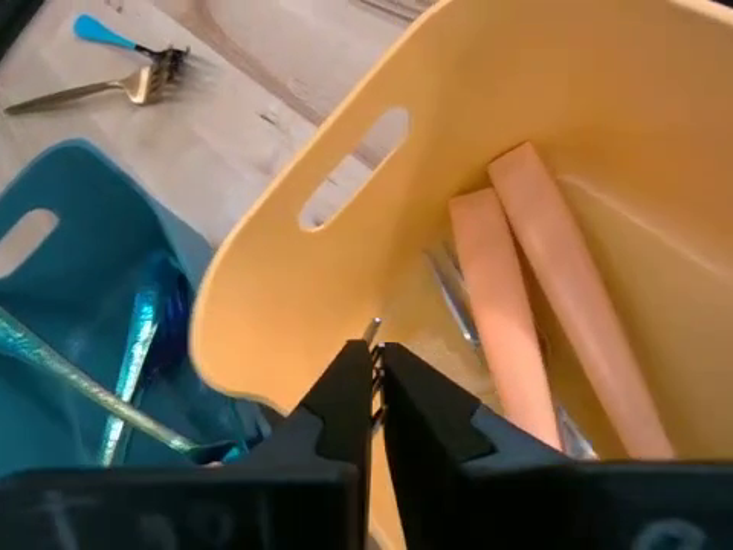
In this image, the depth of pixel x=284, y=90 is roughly 10.1 inches.
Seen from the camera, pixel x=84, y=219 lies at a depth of 8.6 inches.
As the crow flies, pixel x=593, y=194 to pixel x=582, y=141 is 0.7 inches.
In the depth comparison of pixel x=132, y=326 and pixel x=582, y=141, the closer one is pixel x=582, y=141.
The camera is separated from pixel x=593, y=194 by 6.8 inches.
